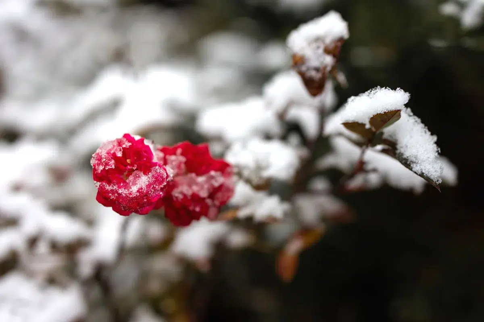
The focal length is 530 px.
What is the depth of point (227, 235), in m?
0.275
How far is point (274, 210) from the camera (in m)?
0.211
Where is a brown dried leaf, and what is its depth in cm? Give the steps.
Position in the image: (295, 250)
Edges: (278, 275), (317, 227)
Apparent size = √((317 − 278)² + (275 − 227)²) = 62 px
True size ≈ 2.8 cm
Depth = focal length × true size ÷ apparent size = 530 × 2.8 ÷ 62 = 23.9 cm
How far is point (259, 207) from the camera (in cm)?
21.4
